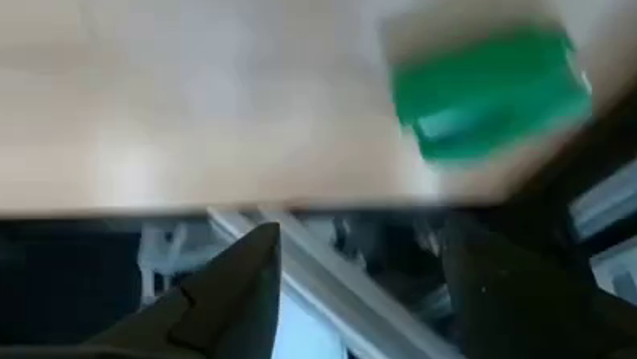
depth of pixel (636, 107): 13.5 centimeters.
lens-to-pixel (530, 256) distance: 8.6 centimeters.
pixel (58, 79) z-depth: 11.0 centimeters.
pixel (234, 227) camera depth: 18.8 centimeters.
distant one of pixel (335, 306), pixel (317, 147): Pixel (335, 306).
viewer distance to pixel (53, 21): 9.4 centimeters.
